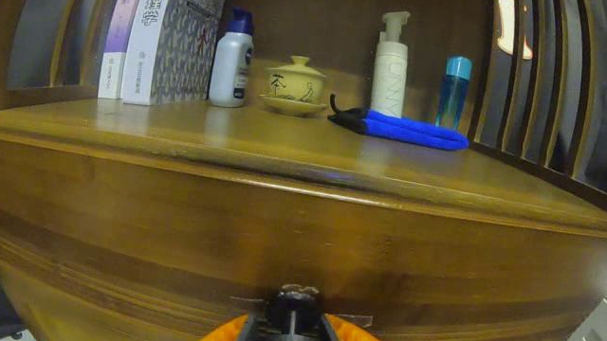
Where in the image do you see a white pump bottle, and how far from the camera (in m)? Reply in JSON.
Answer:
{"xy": [390, 67], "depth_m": 0.376}

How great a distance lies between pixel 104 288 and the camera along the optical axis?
0.146 meters

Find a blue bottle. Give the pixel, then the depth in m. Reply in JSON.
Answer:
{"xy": [453, 91], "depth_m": 0.375}

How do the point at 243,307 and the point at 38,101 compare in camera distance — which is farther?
the point at 38,101

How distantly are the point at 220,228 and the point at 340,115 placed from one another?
0.845ft

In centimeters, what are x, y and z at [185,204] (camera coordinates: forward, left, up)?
(13.4, 5.4, -1.7)

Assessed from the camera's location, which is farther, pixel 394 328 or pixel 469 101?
pixel 469 101

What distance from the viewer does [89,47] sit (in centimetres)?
26.4

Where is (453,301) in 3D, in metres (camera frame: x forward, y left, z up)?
(0.147, -0.087, -0.083)

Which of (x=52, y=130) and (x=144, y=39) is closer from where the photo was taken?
(x=52, y=130)

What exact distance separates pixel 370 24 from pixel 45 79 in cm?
45.0

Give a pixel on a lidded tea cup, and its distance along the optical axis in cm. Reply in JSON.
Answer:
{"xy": [296, 86], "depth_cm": 34.6}

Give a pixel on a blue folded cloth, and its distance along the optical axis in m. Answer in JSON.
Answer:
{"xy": [406, 129], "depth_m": 0.312}

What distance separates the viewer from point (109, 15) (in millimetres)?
268

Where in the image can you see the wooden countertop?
(242,136)

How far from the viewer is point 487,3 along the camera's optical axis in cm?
40.6

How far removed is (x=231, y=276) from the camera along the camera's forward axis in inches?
5.56

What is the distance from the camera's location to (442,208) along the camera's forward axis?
13.9cm

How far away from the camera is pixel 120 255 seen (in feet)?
0.459

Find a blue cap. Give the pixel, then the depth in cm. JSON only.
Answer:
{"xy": [241, 23], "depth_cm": 32.1}

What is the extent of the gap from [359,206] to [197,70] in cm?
32.8

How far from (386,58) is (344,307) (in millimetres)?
352

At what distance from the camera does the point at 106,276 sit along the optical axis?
143 millimetres
